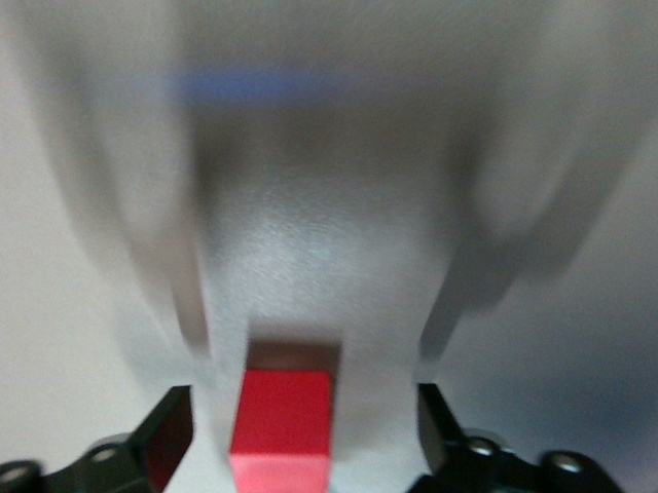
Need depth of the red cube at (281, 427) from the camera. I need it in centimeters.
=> 14.5 cm.
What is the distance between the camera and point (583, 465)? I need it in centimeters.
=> 9.3 cm.
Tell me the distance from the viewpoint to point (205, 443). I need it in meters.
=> 0.206 m.
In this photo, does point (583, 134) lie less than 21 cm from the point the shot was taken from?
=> Yes.
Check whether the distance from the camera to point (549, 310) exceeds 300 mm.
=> No.
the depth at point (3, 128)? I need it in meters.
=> 0.102 m.
